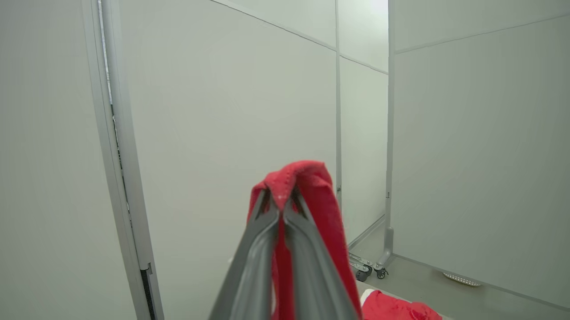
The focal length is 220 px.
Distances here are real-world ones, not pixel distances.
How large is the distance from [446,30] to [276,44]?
2.394ft

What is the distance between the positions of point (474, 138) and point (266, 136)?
884 millimetres

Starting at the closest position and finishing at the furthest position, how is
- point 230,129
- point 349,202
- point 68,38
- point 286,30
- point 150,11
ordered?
point 68,38, point 150,11, point 230,129, point 286,30, point 349,202

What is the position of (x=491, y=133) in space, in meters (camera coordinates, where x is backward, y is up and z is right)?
(-0.856, 0.154, 0.848)

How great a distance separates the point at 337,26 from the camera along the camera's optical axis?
1.109m

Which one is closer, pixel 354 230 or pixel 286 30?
pixel 286 30

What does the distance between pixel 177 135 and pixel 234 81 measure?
27.2cm

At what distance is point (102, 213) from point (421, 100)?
4.218ft

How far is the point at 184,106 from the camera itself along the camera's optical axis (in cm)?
63.1

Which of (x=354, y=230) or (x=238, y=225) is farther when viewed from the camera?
(x=354, y=230)

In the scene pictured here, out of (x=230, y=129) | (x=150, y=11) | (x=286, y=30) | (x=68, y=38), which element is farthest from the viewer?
(x=286, y=30)

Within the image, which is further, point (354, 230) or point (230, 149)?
point (354, 230)

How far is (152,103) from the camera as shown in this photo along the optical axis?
1.876ft

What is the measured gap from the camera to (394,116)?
1118 millimetres

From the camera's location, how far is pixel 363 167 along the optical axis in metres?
1.509

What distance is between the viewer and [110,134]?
0.514 metres

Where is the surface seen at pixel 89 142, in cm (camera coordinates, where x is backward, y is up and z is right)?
(-48.6, 6.5, -44.9)

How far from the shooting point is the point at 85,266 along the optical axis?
49.0cm

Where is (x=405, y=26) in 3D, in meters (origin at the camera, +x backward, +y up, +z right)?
(-1.003, 0.689, 0.573)

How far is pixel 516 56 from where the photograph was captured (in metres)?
0.748

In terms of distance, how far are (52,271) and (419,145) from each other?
138.2 centimetres

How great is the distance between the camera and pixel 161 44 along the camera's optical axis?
0.571 m

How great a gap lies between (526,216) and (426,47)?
2.713 ft
